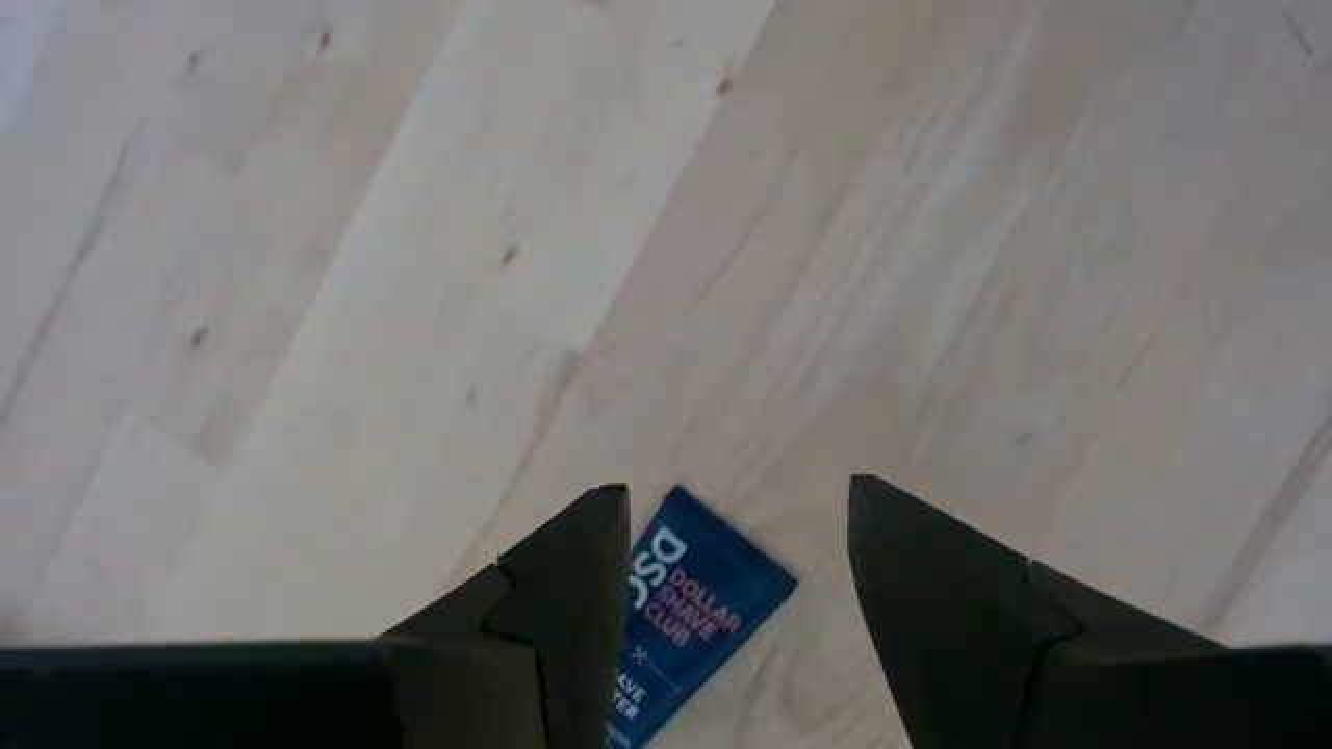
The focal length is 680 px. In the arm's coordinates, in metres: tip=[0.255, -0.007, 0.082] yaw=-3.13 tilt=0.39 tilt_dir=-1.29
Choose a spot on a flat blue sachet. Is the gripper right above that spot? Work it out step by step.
Flat blue sachet: pixel (700, 604)
Going straight down, the gripper lands at: (741, 452)
Offset right in the image ≈ -0.012 m
Offset up in the image ≈ -0.045 m
Image right, in the arm's axes = (cos(yaw), sin(yaw)) = (cos(-3.13), sin(-3.13)) = (-1.000, -0.012)
Image up, in the arm's axes = (-sin(yaw), cos(yaw)) = (0.012, -1.000)
Move = offset right × image right + offset up × image up = -0.012 × (-1.000, -0.012) + (-0.045) × (0.012, -1.000) = (0.011, 0.045) m
Target = tip + move = (0.255, -0.007) + (0.011, 0.045) = (0.266, 0.038) m
Distance to move = √(0.011² + 0.045²) = 0.046 m
Lined up (within 0.02 m)? 0.046 ≥ 0.02, so no
